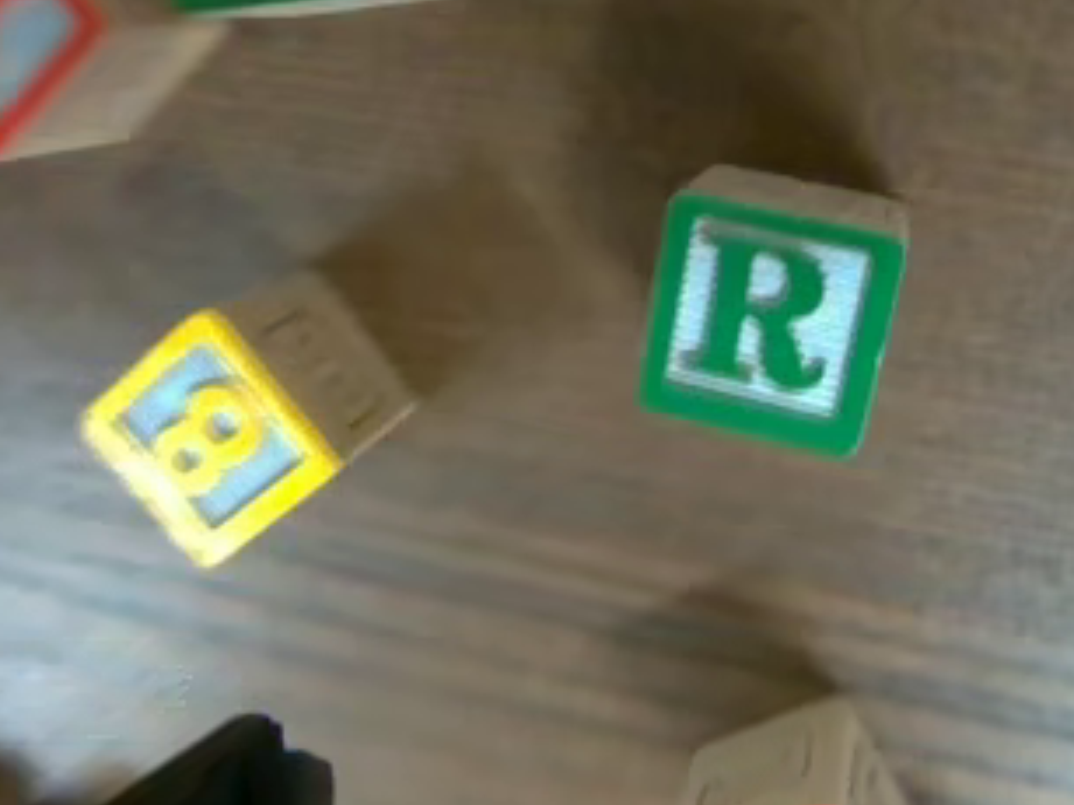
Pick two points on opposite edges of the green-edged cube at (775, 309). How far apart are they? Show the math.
Actual size ~ 3.0 cm
Opposite edges: (657, 286), (886, 332)
Size in pixels = sqrt((886 - 657)**2 + (332 - 286)**2) = 234 px
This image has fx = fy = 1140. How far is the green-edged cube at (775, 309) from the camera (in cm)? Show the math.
Depth = focal length * actual size / size in pixels = 1140 * 3.0 / 234 = 14.6 cm
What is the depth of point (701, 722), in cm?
20.1
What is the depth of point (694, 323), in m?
0.147
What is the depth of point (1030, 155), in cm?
16.3
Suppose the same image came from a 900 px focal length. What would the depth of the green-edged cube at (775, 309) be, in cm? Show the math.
Depth = focal length * actual size / size in pixels = 900 * 3.0 / 234 = 11.5 cm
